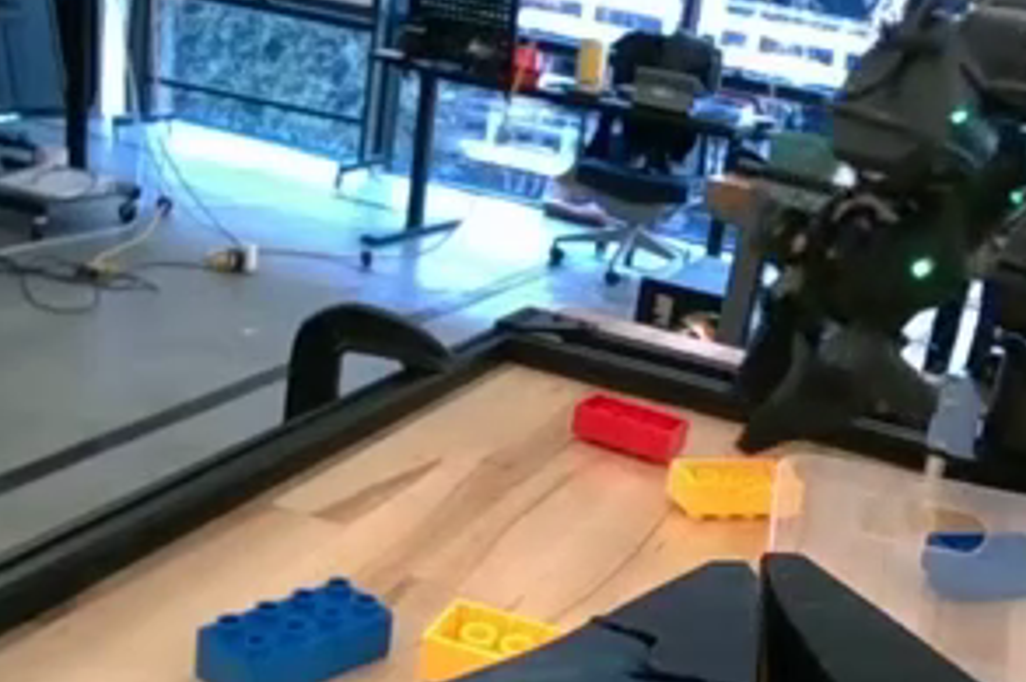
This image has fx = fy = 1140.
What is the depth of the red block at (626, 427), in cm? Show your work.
Real size: about 7.1 cm
Edges: (574, 411), (682, 444)
Size in the image = sqrt((682 - 574)^2 + (444 - 411)^2) = 113 px
Depth = focal length * real size / size in the image = 1140 * 7.1 / 113 = 71.6 cm
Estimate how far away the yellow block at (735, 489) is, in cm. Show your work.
Real size: about 5.8 cm
Edges: (670, 489), (772, 489)
Size in the image = 772 - 670 = 102 px
Depth = focal length * real size / size in the image = 1140 * 5.8 / 102 = 64.8 cm
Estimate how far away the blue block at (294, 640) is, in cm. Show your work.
Real size: about 6.8 cm
Edges: (202, 678), (380, 605)
Size in the image = sqrt((380 - 202)^2 + (678 - 605)^2) = 192 px
Depth = focal length * real size / size in the image = 1140 * 6.8 / 192 = 40.4 cm
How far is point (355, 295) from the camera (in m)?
3.721
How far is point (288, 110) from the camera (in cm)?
467.9
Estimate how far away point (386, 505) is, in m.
0.569
